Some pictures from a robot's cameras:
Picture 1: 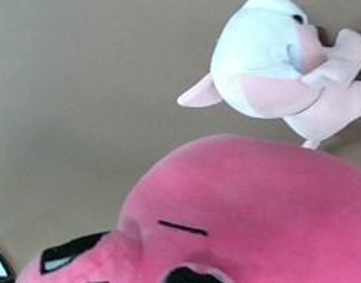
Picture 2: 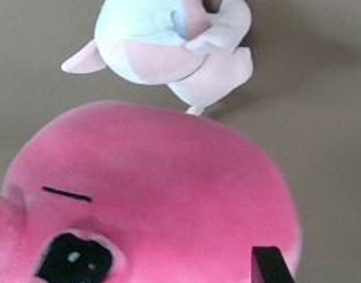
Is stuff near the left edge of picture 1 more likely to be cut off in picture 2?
yes
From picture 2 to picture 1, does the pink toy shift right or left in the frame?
right
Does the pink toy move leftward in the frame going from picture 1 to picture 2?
yes
